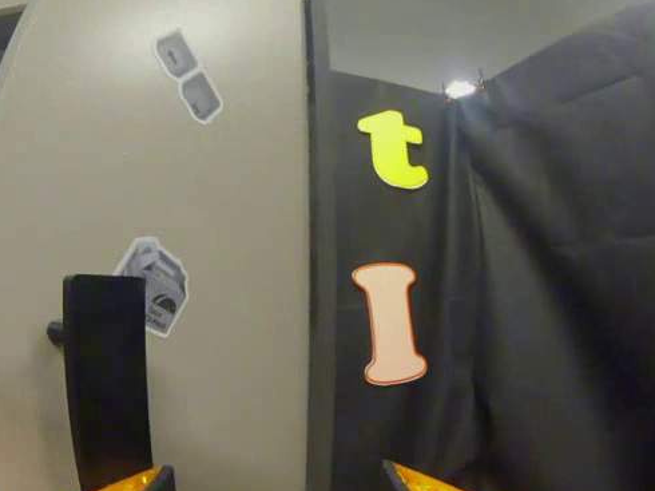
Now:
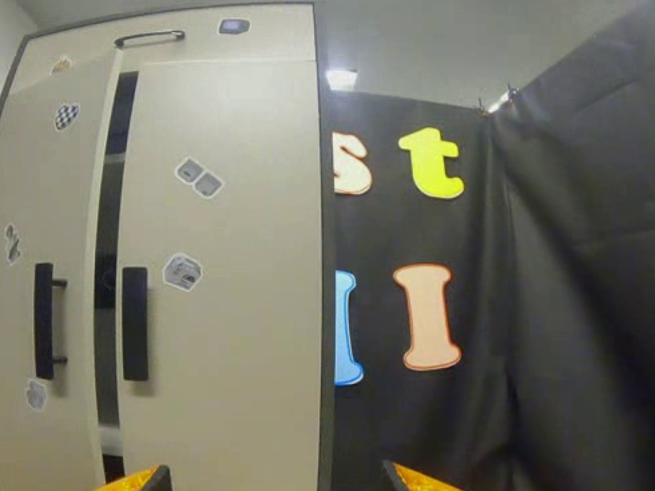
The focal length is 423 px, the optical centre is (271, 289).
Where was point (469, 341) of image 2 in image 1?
[434, 351]
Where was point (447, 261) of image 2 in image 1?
[410, 260]
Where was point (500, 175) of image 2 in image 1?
[466, 167]
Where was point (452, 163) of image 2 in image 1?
[416, 151]
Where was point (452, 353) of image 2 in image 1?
[418, 365]
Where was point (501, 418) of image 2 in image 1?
[470, 432]
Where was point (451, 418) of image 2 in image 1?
[413, 434]
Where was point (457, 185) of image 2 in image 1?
[422, 175]
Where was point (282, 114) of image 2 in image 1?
[257, 54]
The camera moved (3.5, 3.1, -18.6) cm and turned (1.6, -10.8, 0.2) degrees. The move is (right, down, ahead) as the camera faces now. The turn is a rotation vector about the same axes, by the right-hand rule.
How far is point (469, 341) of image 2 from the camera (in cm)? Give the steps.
Match in image 1: (434, 351)
Lens distortion: too large to triangulate
Estimated depth ≈ 109.3 cm
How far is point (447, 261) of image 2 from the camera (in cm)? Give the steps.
Match in image 1: (410, 260)
Lens distortion: too large to triangulate
Estimated depth ≈ 112.4 cm
